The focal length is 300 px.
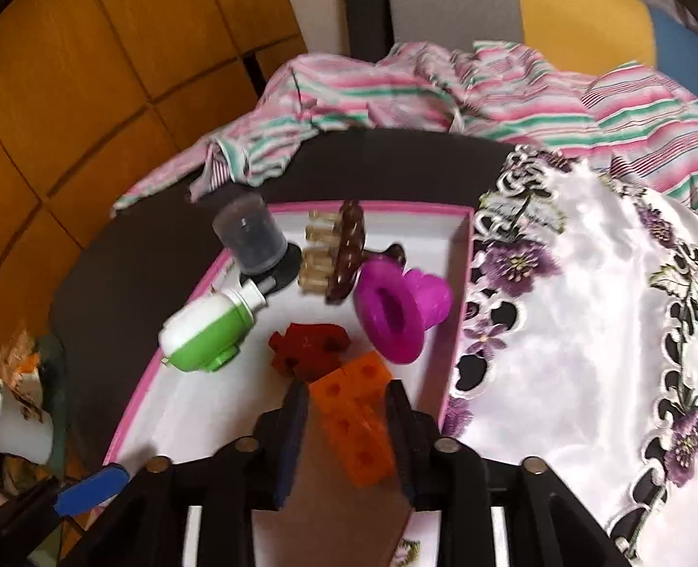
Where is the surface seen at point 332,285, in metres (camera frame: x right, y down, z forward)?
(-0.010, 0.001, 0.182)

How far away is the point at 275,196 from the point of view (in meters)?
0.331

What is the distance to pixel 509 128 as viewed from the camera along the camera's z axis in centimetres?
39.3

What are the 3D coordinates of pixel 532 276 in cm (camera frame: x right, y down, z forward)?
(12.5, -0.7, 17.8)

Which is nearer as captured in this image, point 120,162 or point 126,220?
point 126,220

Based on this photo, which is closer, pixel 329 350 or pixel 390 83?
pixel 329 350

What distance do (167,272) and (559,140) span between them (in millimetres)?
594

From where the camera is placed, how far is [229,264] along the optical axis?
0.243 metres

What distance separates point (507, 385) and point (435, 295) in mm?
65

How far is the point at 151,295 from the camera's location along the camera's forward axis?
286mm

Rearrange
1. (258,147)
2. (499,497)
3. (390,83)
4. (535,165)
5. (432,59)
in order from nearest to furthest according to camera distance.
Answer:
1. (499,497)
2. (535,165)
3. (258,147)
4. (390,83)
5. (432,59)

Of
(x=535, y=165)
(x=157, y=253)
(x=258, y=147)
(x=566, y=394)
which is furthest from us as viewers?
(x=258, y=147)

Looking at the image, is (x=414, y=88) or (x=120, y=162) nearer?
(x=414, y=88)

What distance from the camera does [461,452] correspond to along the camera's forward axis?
0.243 ft

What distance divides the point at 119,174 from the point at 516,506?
916 millimetres

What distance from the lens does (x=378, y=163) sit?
0.321m

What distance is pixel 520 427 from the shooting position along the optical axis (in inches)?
4.93

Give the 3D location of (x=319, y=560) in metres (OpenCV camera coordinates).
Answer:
(-0.014, 0.138, 0.102)

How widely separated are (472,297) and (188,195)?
44.1 cm

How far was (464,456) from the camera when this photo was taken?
72 millimetres

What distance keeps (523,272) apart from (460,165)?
15.3 centimetres

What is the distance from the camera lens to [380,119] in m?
0.420

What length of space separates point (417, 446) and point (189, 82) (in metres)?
1.026
